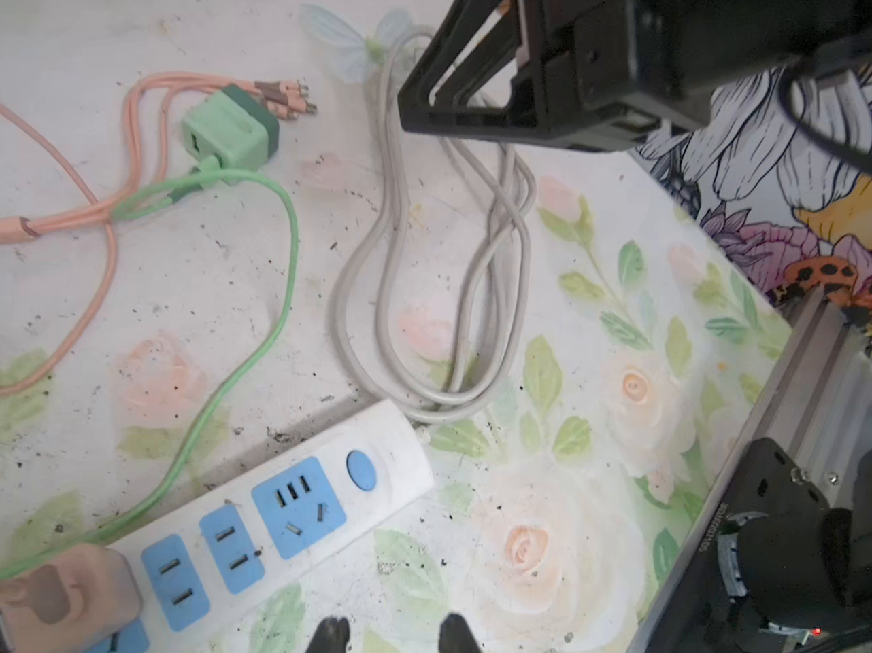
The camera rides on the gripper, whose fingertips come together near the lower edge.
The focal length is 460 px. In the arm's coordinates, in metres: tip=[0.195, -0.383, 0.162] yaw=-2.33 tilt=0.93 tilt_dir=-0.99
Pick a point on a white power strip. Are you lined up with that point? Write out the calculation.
White power strip: pixel (243, 539)
Spot straight below the gripper: (300, 626)
Gap right in the image ~ -0.031 m
Gap up in the image ~ 0.033 m
Image right, in the arm's axes = (cos(yaw), sin(yaw)) = (cos(-2.33), sin(-2.33)) = (-0.688, -0.725)
Image up, in the arm's axes = (-sin(yaw), cos(yaw)) = (0.725, -0.688)
Move = gap right * image right + gap up * image up = -0.031 * (-0.688, -0.725) + 0.033 * (0.725, -0.688) = (0.045, 0.000) m
New position = tip + move = (0.195, -0.383) + (0.045, 0.000) = (0.240, -0.383) m
Distance to move = sqrt(0.045**2 + 0.000**2) = 0.045 m
Lined up (within 0.02 m)? 0.045 >= 0.02, so no
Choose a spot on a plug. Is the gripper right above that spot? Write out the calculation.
Plug: pixel (8, 644)
Spot straight below the gripper: (300, 626)
Gap right in the image ~ -0.091 m
Gap up in the image ~ -0.001 m
Image right, in the arm's axes = (cos(yaw), sin(yaw)) = (cos(-2.33), sin(-2.33)) = (-0.688, -0.725)
Image up, in the arm's axes = (-sin(yaw), cos(yaw)) = (0.725, -0.688)
Move = gap right * image right + gap up * image up = -0.091 * (-0.688, -0.725) + (-0.001) * (0.725, -0.688) = (0.062, 0.067) m
New position = tip + move = (0.195, -0.383) + (0.062, 0.067) = (0.257, -0.316) m
Distance to move = sqrt(0.062**2 + 0.067**2) = 0.091 m
Lined up (within 0.02 m)? 0.091 >= 0.02, so no
